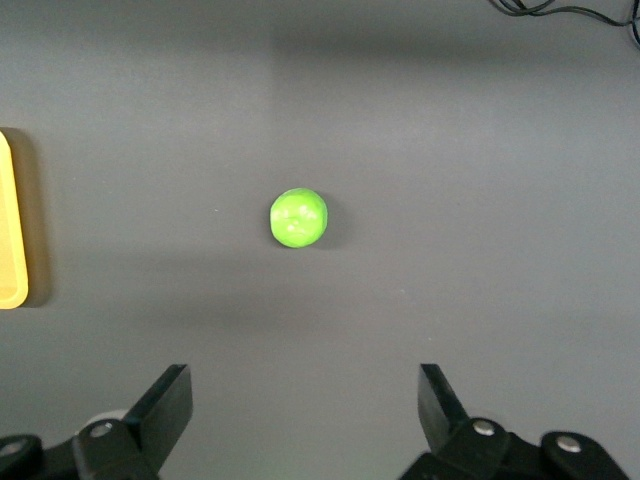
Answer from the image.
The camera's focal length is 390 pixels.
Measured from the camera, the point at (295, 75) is 504 millimetres away.
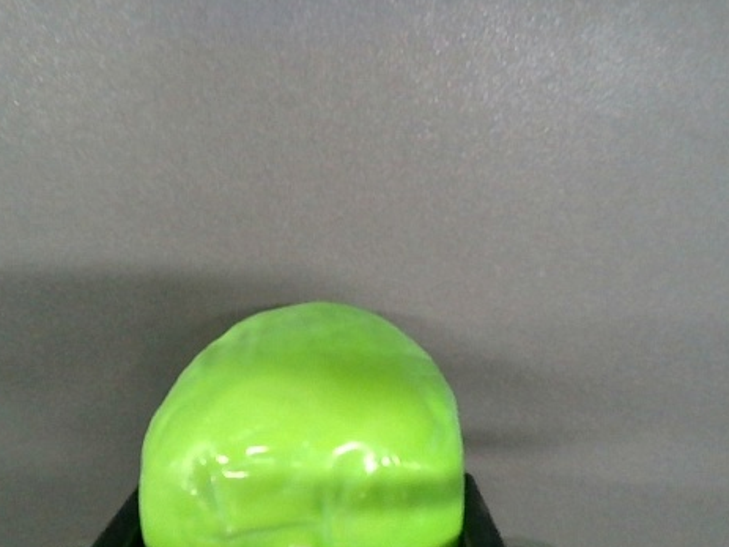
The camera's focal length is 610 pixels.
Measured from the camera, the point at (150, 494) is 115 millimetres away.
